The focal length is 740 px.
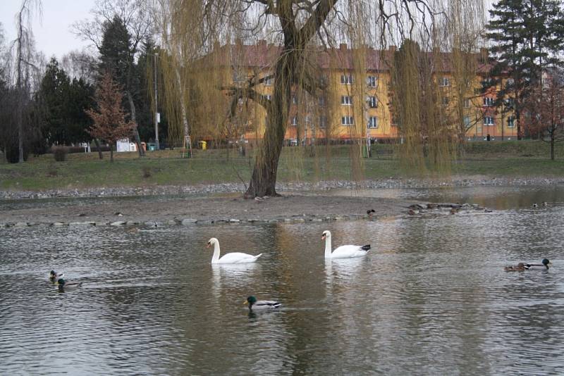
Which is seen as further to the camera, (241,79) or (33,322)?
(241,79)

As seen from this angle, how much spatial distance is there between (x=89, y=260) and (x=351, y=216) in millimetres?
12832

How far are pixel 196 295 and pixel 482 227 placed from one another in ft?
44.2

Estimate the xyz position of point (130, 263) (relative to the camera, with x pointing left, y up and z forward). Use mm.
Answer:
(4058, -2024, 19750)

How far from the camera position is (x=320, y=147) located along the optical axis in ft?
94.5

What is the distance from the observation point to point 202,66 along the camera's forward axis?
2773cm

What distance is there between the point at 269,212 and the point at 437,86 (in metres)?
8.65

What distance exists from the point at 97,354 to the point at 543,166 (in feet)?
177

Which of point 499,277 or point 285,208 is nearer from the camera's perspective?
point 499,277

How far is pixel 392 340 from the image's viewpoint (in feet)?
38.0

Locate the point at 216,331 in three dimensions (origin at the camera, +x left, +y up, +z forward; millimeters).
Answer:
(1105, -2416, 12391)

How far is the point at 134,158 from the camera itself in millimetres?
64375

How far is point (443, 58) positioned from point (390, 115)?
440 cm

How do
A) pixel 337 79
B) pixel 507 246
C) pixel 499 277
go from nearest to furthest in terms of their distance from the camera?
1. pixel 499 277
2. pixel 507 246
3. pixel 337 79

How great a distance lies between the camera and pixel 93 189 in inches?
2094

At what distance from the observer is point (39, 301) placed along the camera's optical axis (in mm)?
15336

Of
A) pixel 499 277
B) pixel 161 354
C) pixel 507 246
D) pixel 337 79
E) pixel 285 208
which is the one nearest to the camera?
pixel 161 354

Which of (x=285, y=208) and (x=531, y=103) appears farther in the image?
(x=531, y=103)

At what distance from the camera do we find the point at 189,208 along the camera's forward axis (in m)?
32.9

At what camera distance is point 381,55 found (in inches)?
1067

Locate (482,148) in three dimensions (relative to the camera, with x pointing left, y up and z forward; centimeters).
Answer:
(-1909, 379, 7038)

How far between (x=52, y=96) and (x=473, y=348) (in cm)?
6788

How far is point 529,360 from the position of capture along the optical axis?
10398 millimetres
